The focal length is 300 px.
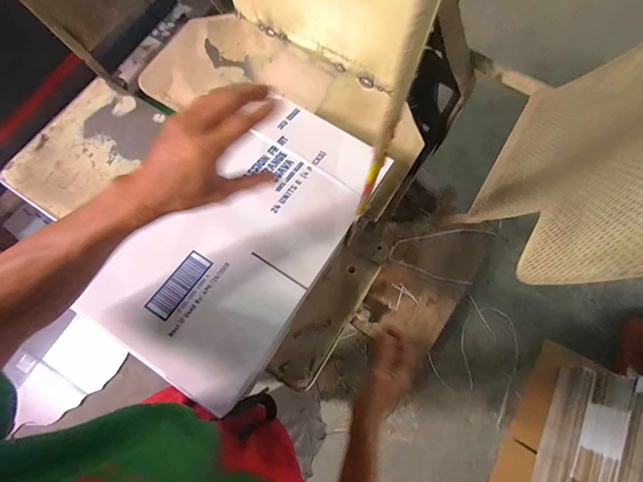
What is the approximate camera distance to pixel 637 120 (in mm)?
449

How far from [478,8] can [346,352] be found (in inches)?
93.12

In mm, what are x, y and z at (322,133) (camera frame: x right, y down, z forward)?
(2, -224, 618)

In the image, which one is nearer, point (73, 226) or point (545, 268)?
point (73, 226)

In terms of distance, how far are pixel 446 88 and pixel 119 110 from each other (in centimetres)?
89.9

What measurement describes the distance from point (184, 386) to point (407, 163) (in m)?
0.647

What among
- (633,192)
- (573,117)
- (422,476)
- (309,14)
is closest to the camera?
(633,192)

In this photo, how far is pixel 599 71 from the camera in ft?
1.981

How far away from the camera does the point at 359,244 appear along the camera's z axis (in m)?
0.678

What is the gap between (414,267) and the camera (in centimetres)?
137.1

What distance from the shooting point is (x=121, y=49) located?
1620mm

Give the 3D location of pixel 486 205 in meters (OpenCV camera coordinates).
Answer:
(0.357, -0.076, 0.641)

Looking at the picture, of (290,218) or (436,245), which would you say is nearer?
(290,218)

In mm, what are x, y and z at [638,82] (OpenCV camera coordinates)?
(531, -266, 498)

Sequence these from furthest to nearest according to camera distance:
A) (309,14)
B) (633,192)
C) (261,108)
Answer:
(309,14), (633,192), (261,108)

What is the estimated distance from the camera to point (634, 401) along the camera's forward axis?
89.1cm

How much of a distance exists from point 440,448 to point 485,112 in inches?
69.32

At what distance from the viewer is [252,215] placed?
52.0cm

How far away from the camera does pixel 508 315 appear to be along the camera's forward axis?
4.662ft

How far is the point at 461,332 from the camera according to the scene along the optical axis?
1363 millimetres

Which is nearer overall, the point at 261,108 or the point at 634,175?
the point at 261,108

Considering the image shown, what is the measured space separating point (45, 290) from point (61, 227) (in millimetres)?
65

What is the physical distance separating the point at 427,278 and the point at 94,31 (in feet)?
4.803
